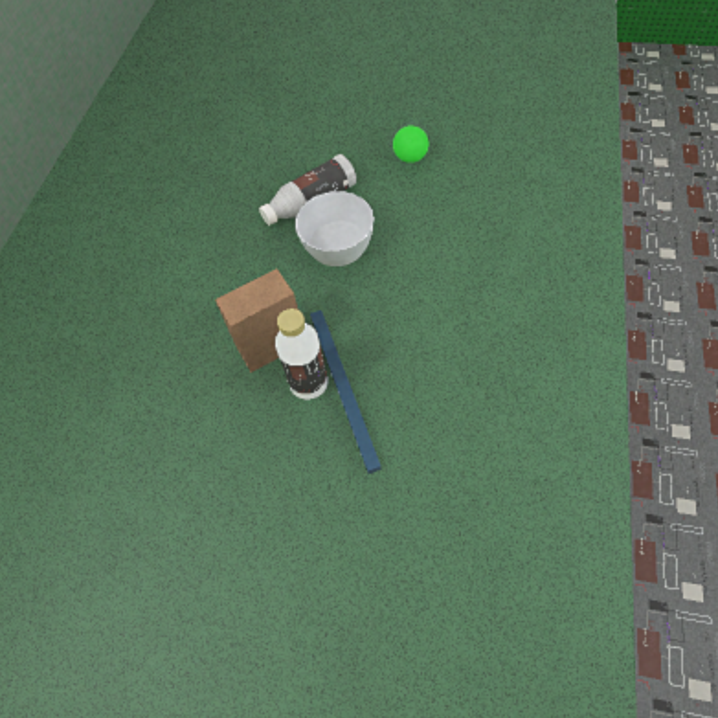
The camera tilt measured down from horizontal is 60 degrees.
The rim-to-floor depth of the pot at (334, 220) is 2.0 inches.
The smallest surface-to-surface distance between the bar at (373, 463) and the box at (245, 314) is 0.6 inches.
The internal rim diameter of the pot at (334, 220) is 4.3 inches.
